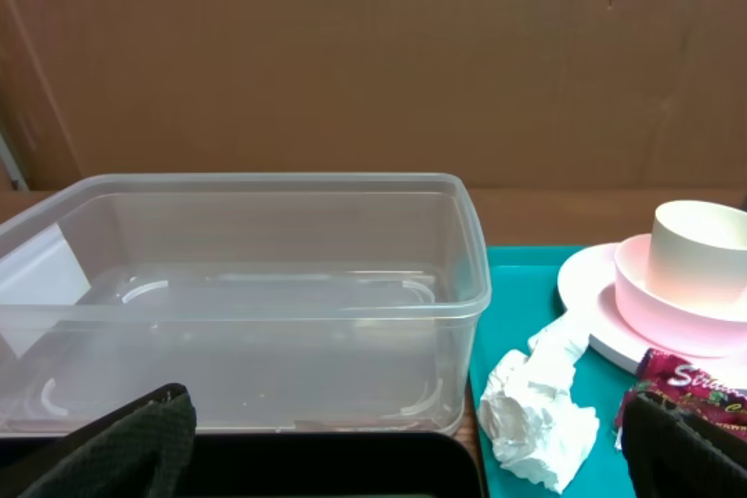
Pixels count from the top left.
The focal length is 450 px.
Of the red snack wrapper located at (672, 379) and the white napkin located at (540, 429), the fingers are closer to the white napkin.
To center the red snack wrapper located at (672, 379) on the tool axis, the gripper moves 14.8 cm right and 10.4 cm down.
